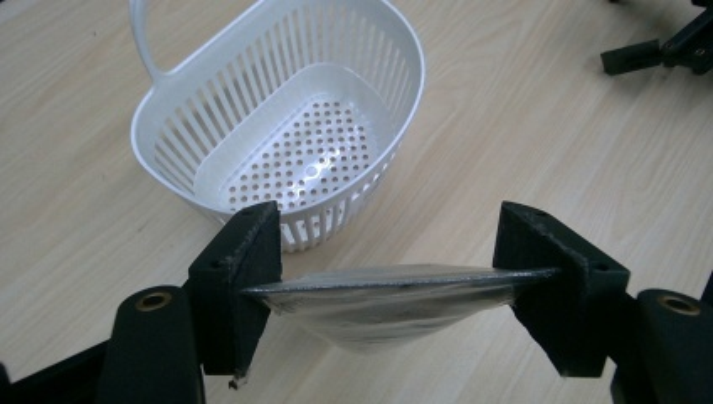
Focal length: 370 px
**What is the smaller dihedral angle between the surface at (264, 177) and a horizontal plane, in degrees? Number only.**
2

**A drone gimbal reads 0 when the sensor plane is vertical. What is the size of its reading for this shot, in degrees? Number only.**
69

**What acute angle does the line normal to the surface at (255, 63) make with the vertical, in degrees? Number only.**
88

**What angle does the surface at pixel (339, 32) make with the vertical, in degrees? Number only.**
5

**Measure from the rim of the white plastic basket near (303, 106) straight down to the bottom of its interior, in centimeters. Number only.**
10

